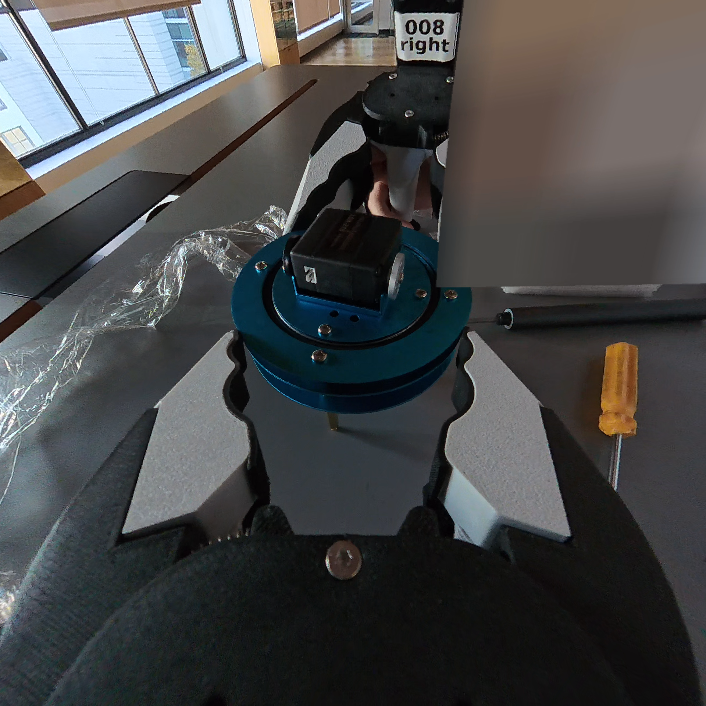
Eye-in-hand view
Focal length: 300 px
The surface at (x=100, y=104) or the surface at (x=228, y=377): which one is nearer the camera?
It looks like the surface at (x=228, y=377) is nearer.
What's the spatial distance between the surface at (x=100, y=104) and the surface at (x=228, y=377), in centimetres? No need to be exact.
Somewhere around 476 cm.
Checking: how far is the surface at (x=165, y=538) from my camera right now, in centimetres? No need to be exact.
Looks like 6 cm.
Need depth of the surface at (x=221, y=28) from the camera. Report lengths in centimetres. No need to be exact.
It's 448 cm away.
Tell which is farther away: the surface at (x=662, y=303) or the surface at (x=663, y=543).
The surface at (x=662, y=303) is the more distant one.
